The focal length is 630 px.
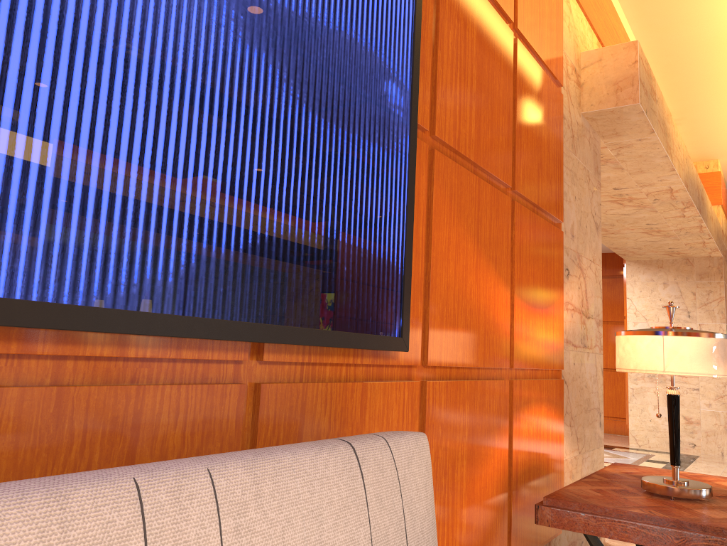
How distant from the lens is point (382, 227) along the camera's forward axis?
1.79m

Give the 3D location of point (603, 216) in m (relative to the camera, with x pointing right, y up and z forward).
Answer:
(2.62, 0.34, 6.89)

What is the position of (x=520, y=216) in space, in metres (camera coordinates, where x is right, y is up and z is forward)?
(0.72, 0.14, 2.90)

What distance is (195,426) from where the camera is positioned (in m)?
1.26

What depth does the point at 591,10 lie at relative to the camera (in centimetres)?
442

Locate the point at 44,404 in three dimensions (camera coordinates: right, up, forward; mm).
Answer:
(-511, -250, 1007)

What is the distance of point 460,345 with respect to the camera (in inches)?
90.6

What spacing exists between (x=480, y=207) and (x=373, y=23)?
97cm

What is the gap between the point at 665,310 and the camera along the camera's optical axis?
9224 mm

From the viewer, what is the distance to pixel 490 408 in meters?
2.51

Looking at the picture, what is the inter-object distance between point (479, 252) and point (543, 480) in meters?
1.26

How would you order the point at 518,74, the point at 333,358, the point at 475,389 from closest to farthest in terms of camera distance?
1. the point at 333,358
2. the point at 475,389
3. the point at 518,74

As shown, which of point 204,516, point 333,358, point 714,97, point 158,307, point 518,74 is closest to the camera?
point 204,516

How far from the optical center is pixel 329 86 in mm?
1611

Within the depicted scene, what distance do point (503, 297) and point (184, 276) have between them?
177 centimetres

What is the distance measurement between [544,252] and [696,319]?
7.04 m

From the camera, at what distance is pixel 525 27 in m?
3.10

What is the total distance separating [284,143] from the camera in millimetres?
1452

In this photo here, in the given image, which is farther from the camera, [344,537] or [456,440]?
[456,440]

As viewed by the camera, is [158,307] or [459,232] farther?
[459,232]

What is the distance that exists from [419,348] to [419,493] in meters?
0.67

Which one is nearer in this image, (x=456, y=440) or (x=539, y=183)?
(x=456, y=440)

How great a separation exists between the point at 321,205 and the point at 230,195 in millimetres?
311
